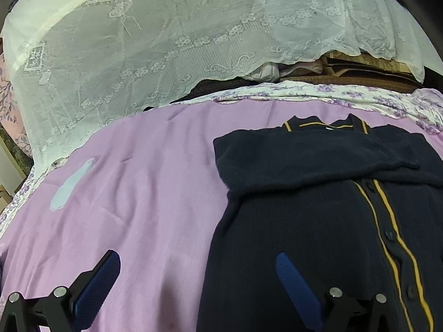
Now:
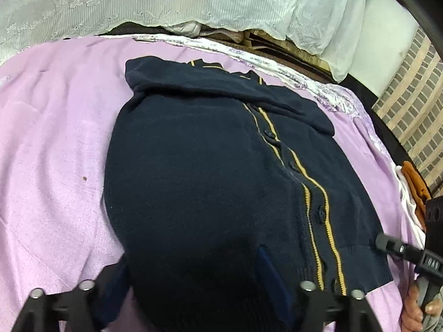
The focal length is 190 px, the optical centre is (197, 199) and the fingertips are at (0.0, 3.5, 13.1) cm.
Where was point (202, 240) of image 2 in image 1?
out of view
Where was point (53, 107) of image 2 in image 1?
[139, 219]
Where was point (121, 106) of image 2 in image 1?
[214, 226]
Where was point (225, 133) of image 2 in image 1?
[339, 256]
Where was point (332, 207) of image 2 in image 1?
out of view
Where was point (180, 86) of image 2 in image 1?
[282, 182]
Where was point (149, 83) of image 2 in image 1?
[245, 188]
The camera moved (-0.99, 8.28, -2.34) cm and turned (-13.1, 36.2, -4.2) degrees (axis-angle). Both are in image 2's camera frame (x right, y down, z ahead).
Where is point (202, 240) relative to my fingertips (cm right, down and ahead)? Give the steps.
Same point in image 1: out of view, so can't triangulate
Depth ≈ 11.3 cm
Right of the camera = (x − centre x) × depth / focal length = (202 − 197) × 11.3 / 190 = 0.3 cm
Down from the camera = (y − centre y) × depth / focal length = (240 − 199) × 11.3 / 190 = 2.4 cm
Offset = (right, down, depth) − fingertips = (0.3, 2.4, 11.3) − (0.0, 3.5, 13.1) = (0.3, -1.1, -1.8) cm
Between the fingers? maybe
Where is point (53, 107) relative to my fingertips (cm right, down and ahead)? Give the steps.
Same point in image 1: (139, 219)
Lens distortion: too large to triangulate
Depth ≈ 15.8 cm
Right of the camera ≈ -17.4 cm
Down from the camera ≈ -11.2 cm
Offset = (right, down, depth) − fingertips = (-17.4, -11.2, 15.8) − (0.0, 3.5, 13.1) = (-17.4, -14.7, 2.7) cm
Between the fingers? no
